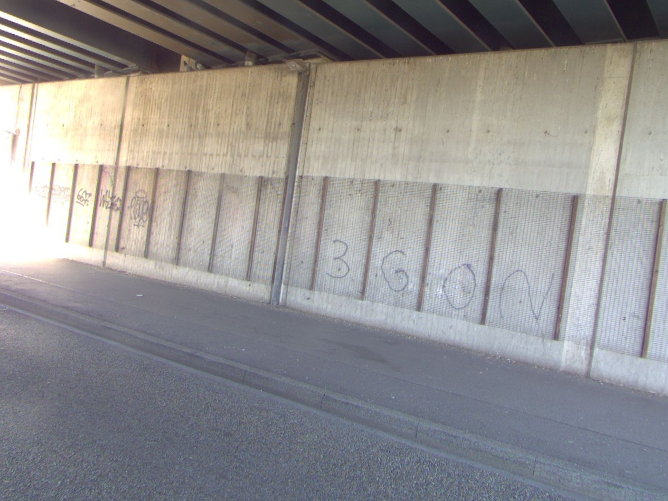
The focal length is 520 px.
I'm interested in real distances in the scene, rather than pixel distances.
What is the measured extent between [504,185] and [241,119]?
221 inches

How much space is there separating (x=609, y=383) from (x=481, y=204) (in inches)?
117

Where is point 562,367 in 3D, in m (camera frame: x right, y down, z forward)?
(3.20, 1.57, 7.19)

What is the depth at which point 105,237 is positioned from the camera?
1294 cm

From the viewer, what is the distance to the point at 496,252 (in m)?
7.77

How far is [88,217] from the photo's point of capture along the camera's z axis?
43.8 feet

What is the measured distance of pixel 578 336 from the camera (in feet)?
23.6

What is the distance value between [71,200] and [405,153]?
945 centimetres

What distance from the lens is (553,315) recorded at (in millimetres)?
7319

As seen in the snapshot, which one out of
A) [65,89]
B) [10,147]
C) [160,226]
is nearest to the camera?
[160,226]

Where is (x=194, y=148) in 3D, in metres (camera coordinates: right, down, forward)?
(-3.03, -2.15, 11.41)

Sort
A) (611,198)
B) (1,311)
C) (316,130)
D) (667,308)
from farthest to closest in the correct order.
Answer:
(316,130) > (1,311) > (611,198) > (667,308)

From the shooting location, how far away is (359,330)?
852 centimetres

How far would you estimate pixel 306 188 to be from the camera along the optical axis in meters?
9.76

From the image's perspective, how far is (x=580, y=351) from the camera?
281 inches

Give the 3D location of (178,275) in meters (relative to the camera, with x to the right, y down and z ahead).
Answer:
(-3.39, 0.52, 11.48)

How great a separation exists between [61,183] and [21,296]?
22.7ft

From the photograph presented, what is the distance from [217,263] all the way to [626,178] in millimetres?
7566

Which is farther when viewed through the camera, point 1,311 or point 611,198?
point 1,311

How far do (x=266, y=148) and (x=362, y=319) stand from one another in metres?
3.83

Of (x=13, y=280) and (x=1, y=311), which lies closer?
(x=1, y=311)

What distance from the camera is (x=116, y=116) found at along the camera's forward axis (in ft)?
42.6

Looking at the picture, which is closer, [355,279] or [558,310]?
[558,310]
